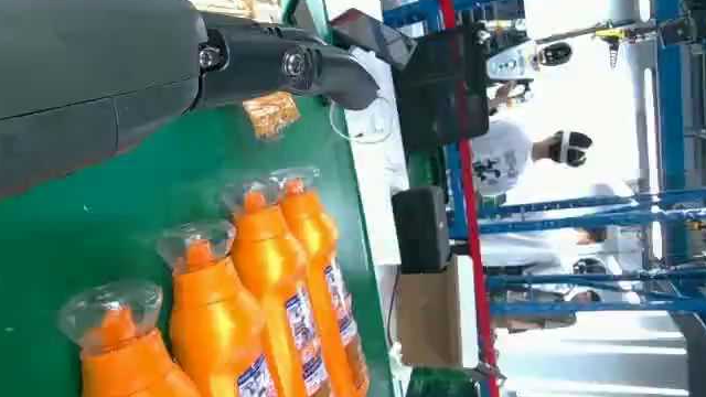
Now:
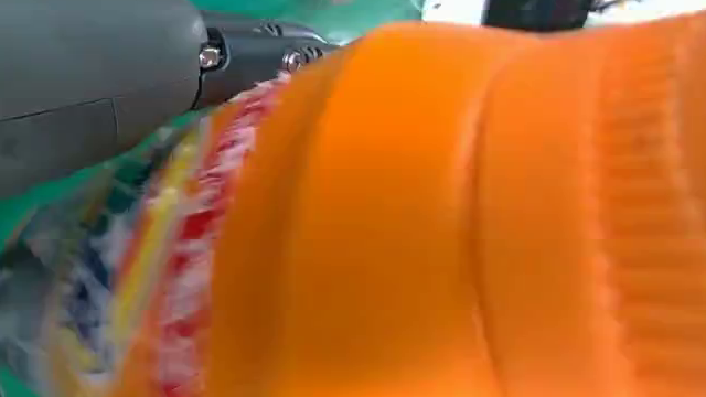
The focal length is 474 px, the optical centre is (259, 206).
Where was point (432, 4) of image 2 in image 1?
[356, 134]
